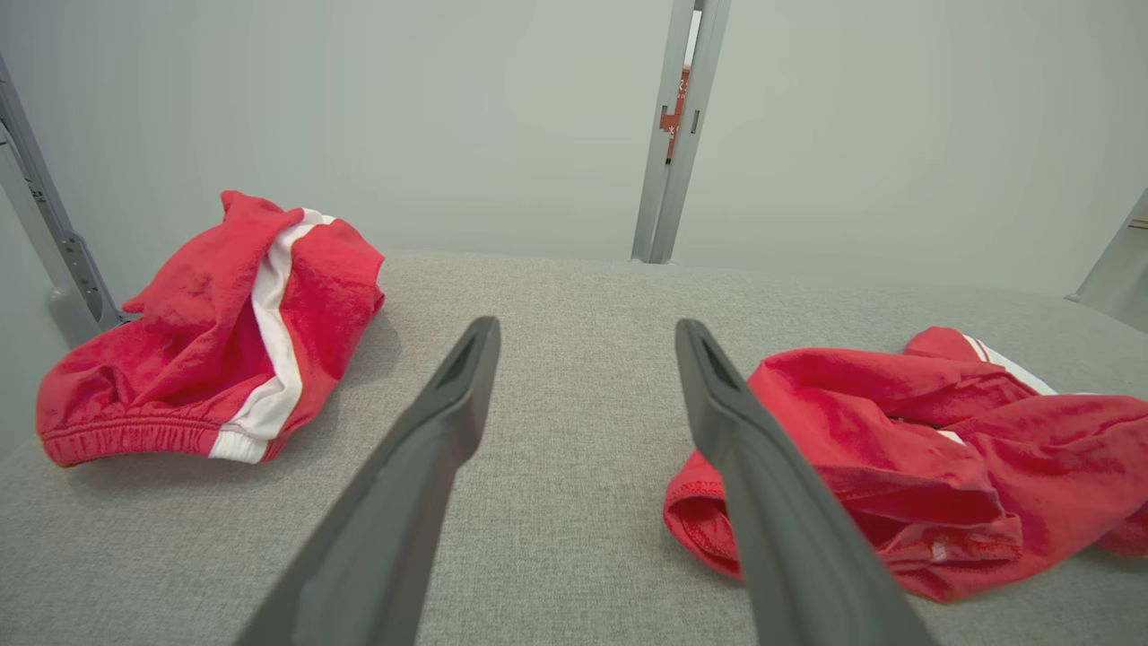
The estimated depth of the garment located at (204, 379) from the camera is twenty-one centimetres.
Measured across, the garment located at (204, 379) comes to sixteen centimetres.
